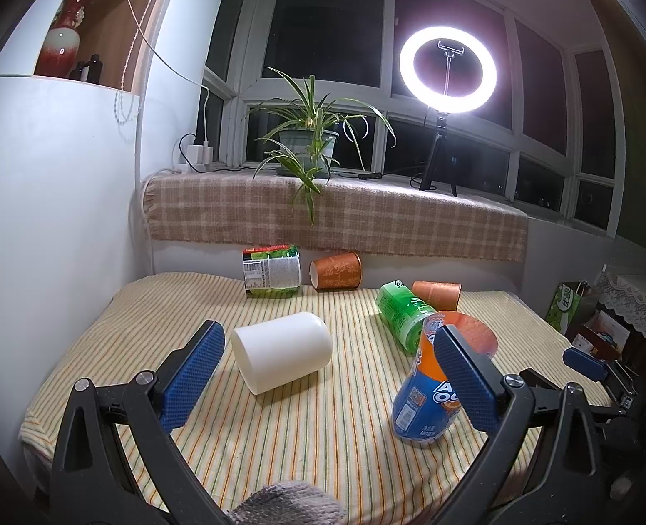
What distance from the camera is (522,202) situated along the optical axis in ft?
4.277

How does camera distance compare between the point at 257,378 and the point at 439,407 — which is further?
the point at 257,378

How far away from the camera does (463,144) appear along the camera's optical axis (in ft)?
3.944

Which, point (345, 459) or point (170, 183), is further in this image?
point (170, 183)

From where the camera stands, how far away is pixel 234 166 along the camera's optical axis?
1143 millimetres

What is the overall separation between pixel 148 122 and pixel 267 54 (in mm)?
912

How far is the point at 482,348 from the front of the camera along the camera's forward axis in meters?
0.154

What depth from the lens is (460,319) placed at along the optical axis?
0.191 metres

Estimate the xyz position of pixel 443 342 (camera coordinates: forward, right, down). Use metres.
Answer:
(0.098, 0.051, 0.035)

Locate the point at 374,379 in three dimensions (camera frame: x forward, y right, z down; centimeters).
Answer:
(28.8, 6.3, 14.3)

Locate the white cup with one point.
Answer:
(282, 352)

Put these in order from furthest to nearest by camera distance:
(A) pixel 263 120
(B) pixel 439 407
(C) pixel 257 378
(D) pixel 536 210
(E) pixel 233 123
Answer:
(D) pixel 536 210 > (A) pixel 263 120 > (E) pixel 233 123 > (C) pixel 257 378 > (B) pixel 439 407

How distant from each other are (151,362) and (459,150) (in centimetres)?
158.4

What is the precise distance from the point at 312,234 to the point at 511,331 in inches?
17.44

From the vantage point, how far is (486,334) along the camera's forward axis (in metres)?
0.169

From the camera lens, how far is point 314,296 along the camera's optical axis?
46.7cm

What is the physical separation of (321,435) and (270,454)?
5.3cm

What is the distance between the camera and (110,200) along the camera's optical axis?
0.370 meters
